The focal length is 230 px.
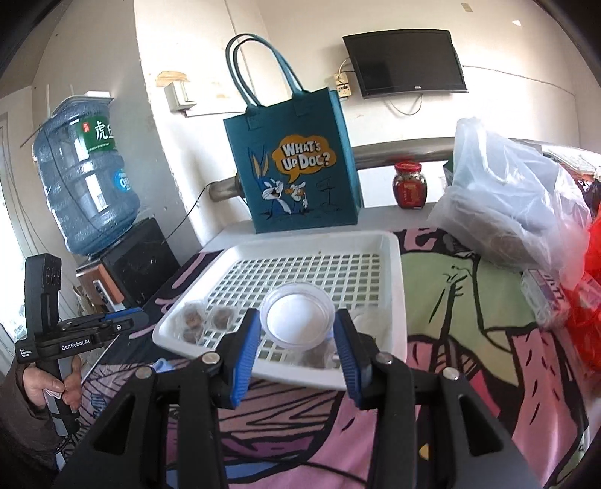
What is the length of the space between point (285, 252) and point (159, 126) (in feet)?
1.57

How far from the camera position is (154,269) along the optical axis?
0.53 m

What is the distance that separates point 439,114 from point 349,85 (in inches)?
24.87

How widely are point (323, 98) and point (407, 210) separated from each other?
303mm

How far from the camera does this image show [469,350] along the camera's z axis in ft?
0.55

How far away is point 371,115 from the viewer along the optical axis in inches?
52.00

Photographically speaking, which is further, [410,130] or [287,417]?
[410,130]

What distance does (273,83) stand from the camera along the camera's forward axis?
3.902ft

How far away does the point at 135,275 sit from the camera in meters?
0.46

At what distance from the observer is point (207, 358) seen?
0.07 m

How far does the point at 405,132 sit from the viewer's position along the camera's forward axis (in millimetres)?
1313

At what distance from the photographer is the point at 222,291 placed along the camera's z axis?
359mm

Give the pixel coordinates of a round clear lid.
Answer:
[298, 320]

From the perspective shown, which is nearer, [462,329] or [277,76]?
[462,329]

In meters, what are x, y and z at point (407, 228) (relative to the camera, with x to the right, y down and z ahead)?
(0.208, -0.032, 0.415)

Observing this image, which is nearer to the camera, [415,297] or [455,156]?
[415,297]

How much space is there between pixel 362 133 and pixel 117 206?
1.47 m

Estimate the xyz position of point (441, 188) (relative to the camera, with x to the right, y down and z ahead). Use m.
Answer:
(0.334, -0.137, 0.465)
